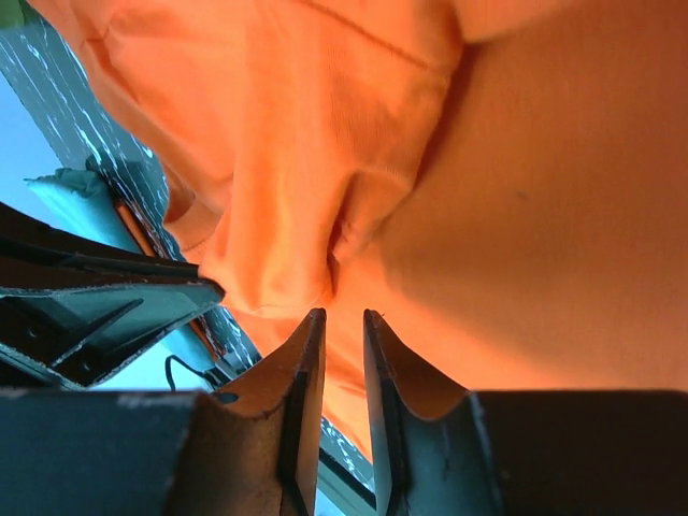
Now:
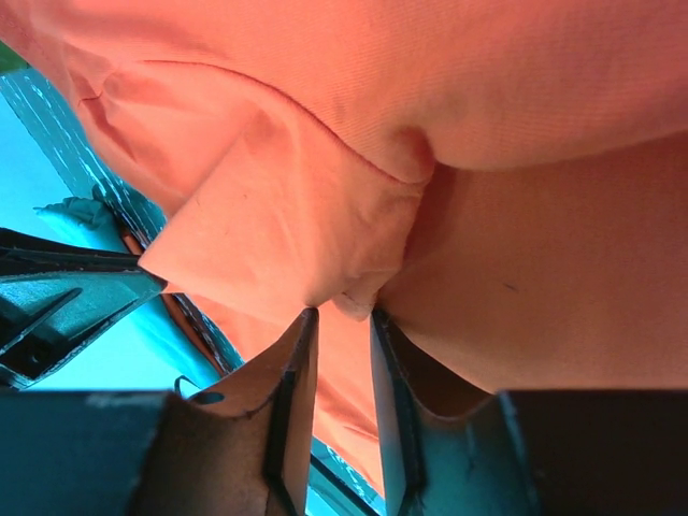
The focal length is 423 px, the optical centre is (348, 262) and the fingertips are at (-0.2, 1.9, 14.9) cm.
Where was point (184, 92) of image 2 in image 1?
[197, 19]
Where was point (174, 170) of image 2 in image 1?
[179, 113]
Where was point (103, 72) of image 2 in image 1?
[110, 8]
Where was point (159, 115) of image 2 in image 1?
[169, 49]
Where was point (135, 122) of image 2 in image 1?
[142, 59]
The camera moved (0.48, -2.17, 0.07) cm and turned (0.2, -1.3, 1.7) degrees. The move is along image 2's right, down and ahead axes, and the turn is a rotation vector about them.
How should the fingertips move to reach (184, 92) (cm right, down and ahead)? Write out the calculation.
Match in image 1: (197, 19)
Lens distortion: small
Corrected for the turn = (197, 19) rotated by (-0.2, 1.3, -1.7) degrees = (201, 27)
Shift in y = 27 - 92 = -65 px
Pixels from centre = 27 - 262 = -235 px
Depth = (focal length * move down - pixels from centre * move ahead) / shift = (423 * (-2.17) - (-235) * 0.07) / (-65) = (-917.91 - (-16.45)) / (-65) = -901.46 / (-65) = 13.9 cm
Right of the camera = (x - centre x) * depth / focal length = (184 - 348) * 13.9 / 423 = -5.4 cm
Down from the camera = (y - centre y) * depth / focal length = (92 - 262) * 13.9 / 423 = -5.6 cm
From the fingertips = (right, down, depth) - fingertips = (-5.4, -5.6, 13.9) - (-0.2, 1.9, 14.9) = (-5.2, -7.5, -1.0) cm
Between the fingers? no
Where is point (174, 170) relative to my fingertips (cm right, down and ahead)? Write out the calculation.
Match in image 1: (179, 113)
Lens distortion: small
Corrected for the turn = (179, 113) rotated by (-0.2, 1.3, -1.7) degrees = (186, 121)
Shift in y = 121 - 170 = -49 px
Pixels from centre = 121 - 262 = -141 px
Depth = (focal length * move down - pixels from centre * move ahead) / shift = (423 * (-2.17) - (-141) * 0.07) / (-49) = (-917.91 - (-9.87)) / (-49) = -908.04 / (-49) = 18.5 cm
Right of the camera = (x - centre x) * depth / focal length = (174 - 348) * 18.5 / 423 = -7.6 cm
Down from the camera = (y - centre y) * depth / focal length = (170 - 262) * 18.5 / 423 = -4.0 cm
From the fingertips = (right, down, depth) - fingertips = (-7.6, -4.0, 18.5) - (-0.2, 1.9, 14.9) = (-7.4, -5.9, 3.6) cm
Between the fingers? no
